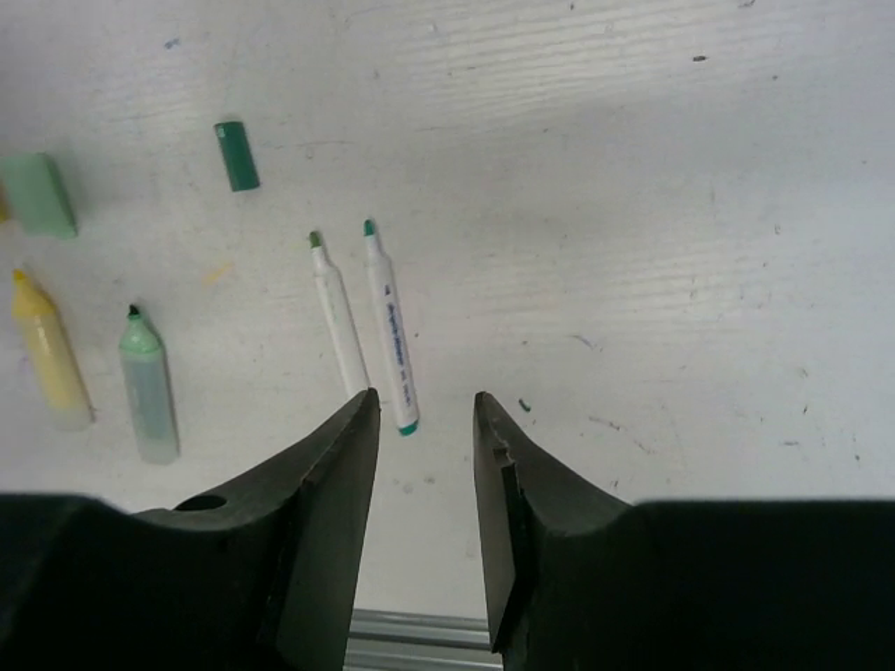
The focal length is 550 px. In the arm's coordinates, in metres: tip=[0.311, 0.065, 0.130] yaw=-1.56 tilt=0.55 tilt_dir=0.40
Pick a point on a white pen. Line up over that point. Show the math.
White pen: at (381, 273)
Where the gripper would land: (493, 288)
Gap right in the picture ≈ -0.055 m
Gap up in the picture ≈ 0.004 m
Picture right, in the arm's axes = (cos(yaw), sin(yaw)) = (cos(-1.56), sin(-1.56)) = (0.011, -1.000)
Picture up, in the arm's axes = (-sin(yaw), cos(yaw)) = (1.000, 0.011)
Move = gap right · picture right + gap up · picture up = -0.055 · (0.011, -1.000) + 0.004 · (1.000, 0.011) = (0.003, 0.055) m
Goal = tip + move = (0.311, 0.065) + (0.003, 0.055) = (0.314, 0.120) m
Length of the move = √(0.003² + 0.055²) = 0.055 m
Lined up before the move (within 0.02 m)? 0.055 ≥ 0.02, so no
